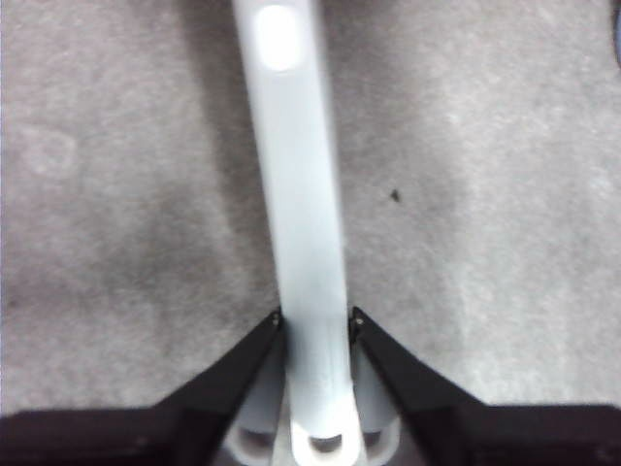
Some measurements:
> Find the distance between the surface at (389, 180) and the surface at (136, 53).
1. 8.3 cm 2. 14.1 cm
1
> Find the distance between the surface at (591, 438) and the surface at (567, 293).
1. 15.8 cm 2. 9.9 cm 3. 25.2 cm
2
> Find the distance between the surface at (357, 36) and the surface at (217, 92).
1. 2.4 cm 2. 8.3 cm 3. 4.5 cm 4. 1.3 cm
3
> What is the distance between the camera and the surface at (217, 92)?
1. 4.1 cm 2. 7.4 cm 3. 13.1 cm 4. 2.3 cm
3
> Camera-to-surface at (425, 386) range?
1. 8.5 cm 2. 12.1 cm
1
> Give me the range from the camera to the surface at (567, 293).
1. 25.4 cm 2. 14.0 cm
2
